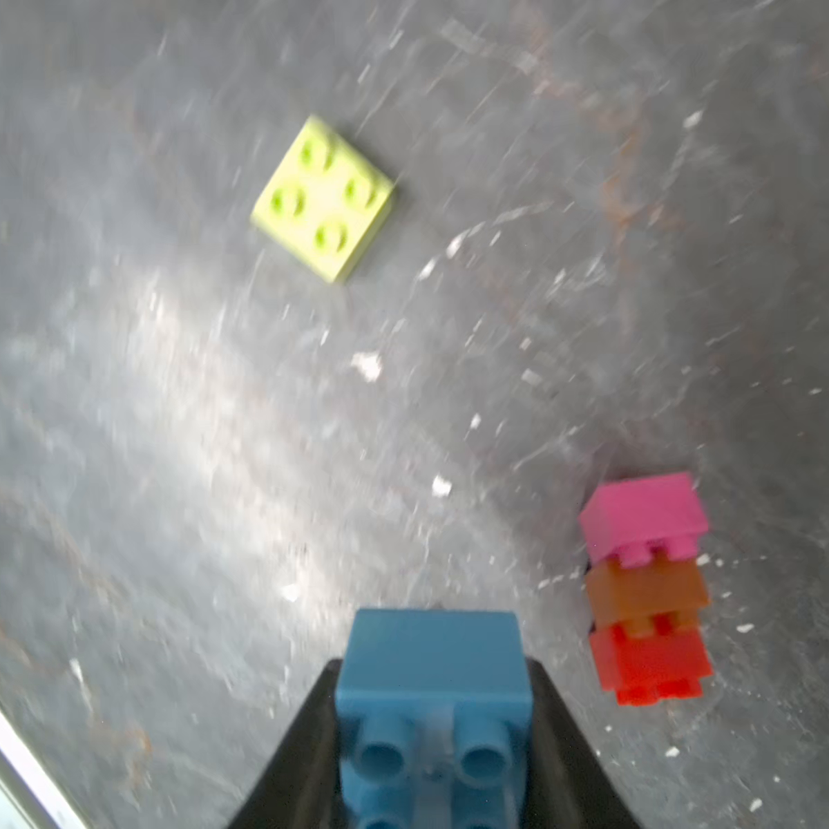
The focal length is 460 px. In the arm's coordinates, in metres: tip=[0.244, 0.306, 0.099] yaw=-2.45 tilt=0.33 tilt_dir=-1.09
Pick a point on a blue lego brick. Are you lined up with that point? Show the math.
Blue lego brick: at (434, 698)
Spot straight below the gripper: (443, 681)
Error right in the image ≈ -0.002 m
Error up in the image ≈ 0.011 m (measured parallel to the ground, though from here the point appears below the landing spot)
Image right, in the arm's axes = (cos(yaw), sin(yaw)) = (cos(-2.45), sin(-2.45)) = (-0.770, -0.638)
Image up, in the arm's axes = (-sin(yaw), cos(yaw)) = (0.638, -0.770)
Move = error right * image right + error up * image up = -0.002 * (-0.770, -0.638) + 0.011 * (0.638, -0.770) = (0.009, -0.007) m
New position = tip + move = (0.244, 0.306) + (0.009, -0.007) = (0.253, 0.299) m
Length of the move = sqrt(0.009^2 + (-0.007)^2) = 0.011 m
Lined up (within 0.02 m)? 0.011 < 0.02, so yes
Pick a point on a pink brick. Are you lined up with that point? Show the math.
Pink brick: at (646, 513)
Spot straight below the gripper: (443, 681)
Error right in the image ≈ 0.073 m
Error up in the image ≈ 0.013 m
Image right, in the arm's axes = (cos(yaw), sin(yaw)) = (cos(-2.45), sin(-2.45)) = (-0.770, -0.638)
Image up, in the arm's axes = (-sin(yaw), cos(yaw)) = (0.638, -0.770)
Move = error right * image right + error up * image up = 0.073 * (-0.770, -0.638) + 0.013 * (0.638, -0.770) = (-0.048, -0.057) m
New position = tip + move = (0.244, 0.306) + (-0.048, -0.057) = (0.196, 0.249) m
Length of the move = sqrt((-0.048)^2 + (-0.057)^2) = 0.075 m
Lined up (within 0.02 m)? 0.075 >= 0.02, so no
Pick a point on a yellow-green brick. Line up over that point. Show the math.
Yellow-green brick: at (324, 202)
Spot straight below the gripper: (443, 681)
Error right in the image ≈ -0.033 m
Error up in the image ≈ 0.105 m
Image right, in the arm's axes = (cos(yaw), sin(yaw)) = (cos(-2.45), sin(-2.45)) = (-0.770, -0.638)
Image up, in the arm's axes = (-sin(yaw), cos(yaw)) = (0.638, -0.770)
Move = error right * image right + error up * image up = -0.033 * (-0.770, -0.638) + 0.105 * (0.638, -0.770) = (0.092, -0.060) m
New position = tip + move = (0.244, 0.306) + (0.092, -0.060) = (0.336, 0.246) m
Length of the move = sqrt(0.092^2 + (-0.060)^2) = 0.110 m
Already lined up (within 0.02 m)? 0.110 >= 0.02, so no
